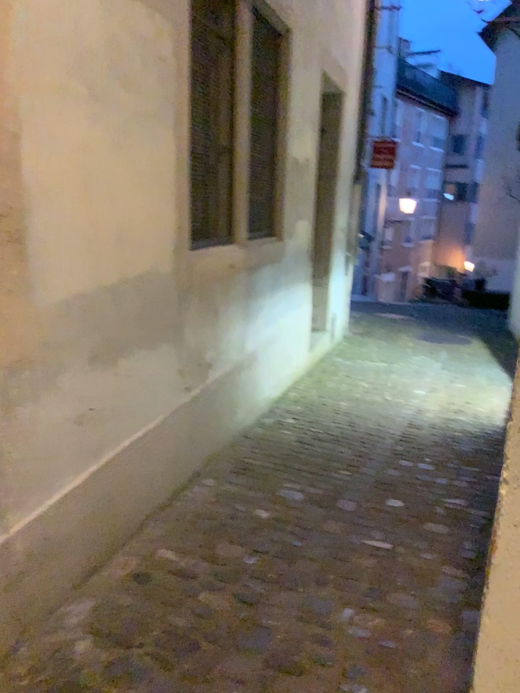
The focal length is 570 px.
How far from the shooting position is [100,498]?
6.36 ft

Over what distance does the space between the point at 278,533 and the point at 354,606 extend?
1.65 feet

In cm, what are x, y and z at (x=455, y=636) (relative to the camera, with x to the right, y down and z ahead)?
(59, 89, 172)

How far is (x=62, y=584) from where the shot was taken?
1.77m

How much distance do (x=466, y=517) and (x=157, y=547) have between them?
131cm

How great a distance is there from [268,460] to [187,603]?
1280 millimetres

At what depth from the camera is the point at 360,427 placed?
3621 millimetres

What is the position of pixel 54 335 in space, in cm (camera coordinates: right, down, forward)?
(-58, -1, 162)

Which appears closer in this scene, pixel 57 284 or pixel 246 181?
pixel 57 284

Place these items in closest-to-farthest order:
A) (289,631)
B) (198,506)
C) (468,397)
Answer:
(289,631)
(198,506)
(468,397)

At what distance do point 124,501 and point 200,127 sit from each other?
1.65 meters

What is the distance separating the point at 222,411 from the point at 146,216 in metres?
1.33

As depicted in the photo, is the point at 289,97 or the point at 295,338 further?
the point at 295,338

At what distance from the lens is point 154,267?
219cm

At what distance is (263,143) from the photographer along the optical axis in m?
3.48

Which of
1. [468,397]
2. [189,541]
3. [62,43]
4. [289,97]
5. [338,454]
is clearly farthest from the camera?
[468,397]

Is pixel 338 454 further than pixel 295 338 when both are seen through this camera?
No

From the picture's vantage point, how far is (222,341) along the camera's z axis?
3.01 m

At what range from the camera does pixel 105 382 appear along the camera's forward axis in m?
1.92

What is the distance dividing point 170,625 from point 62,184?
1.31 metres

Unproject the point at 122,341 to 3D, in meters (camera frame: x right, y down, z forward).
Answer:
(-0.48, 0.01, 2.00)

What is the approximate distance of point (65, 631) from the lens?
64.5 inches

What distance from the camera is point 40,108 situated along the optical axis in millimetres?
1465
